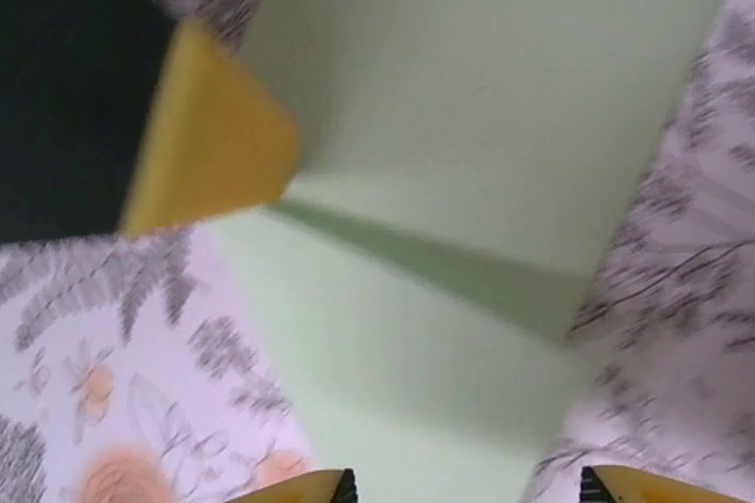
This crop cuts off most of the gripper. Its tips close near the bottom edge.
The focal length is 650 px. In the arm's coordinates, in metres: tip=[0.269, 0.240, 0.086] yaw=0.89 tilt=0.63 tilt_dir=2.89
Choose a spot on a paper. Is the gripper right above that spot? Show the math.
Paper: at (474, 106)
Spot straight below the gripper: (551, 425)
Gap right in the image ≈ -0.018 m
Gap up in the image ≈ 0.088 m
Image right, in the arm's axes = (cos(yaw), sin(yaw)) = (cos(0.89), sin(0.89)) = (0.629, 0.777)
Image up, in the arm's axes = (-sin(yaw), cos(yaw)) = (-0.777, 0.629)
Move = gap right × image right + gap up × image up = -0.018 × (0.629, 0.777) + 0.088 × (-0.777, 0.629) = (-0.080, 0.041) m
Target = tip + move = (0.269, 0.240) + (-0.080, 0.041) = (0.189, 0.281) m
Length of the move = √((-0.080)² + 0.041²) = 0.090 m
Lined up (within 0.02 m)? 0.090 ≥ 0.02, so no
